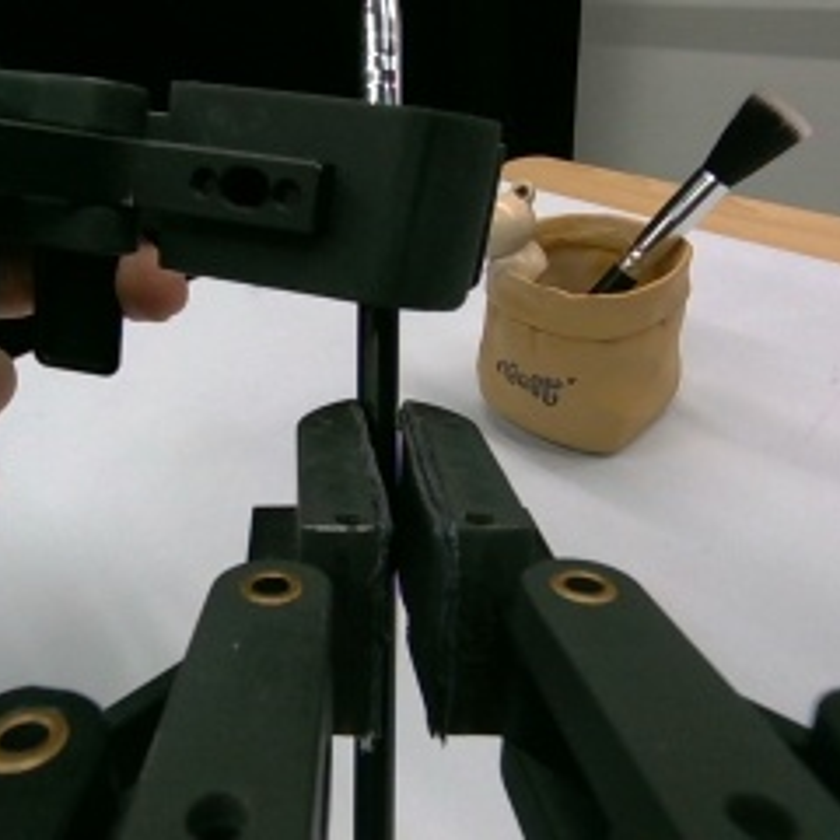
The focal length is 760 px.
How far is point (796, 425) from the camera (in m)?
0.313
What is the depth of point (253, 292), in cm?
50.6
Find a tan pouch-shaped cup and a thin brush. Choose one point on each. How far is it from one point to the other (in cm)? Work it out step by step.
Tan pouch-shaped cup: pixel (579, 351), depth ≈ 29.2 cm
Thin brush: pixel (764, 131), depth ≈ 26.4 cm
Difference in the image plane ≈ 9.3 cm
Depth difference = 29.2 - 26.4 = 2.8 cm
Total distance = √(difference in the image plane² + depth difference²) = √(9.3² + 2.8²) = 9.7 cm
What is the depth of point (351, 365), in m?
0.411
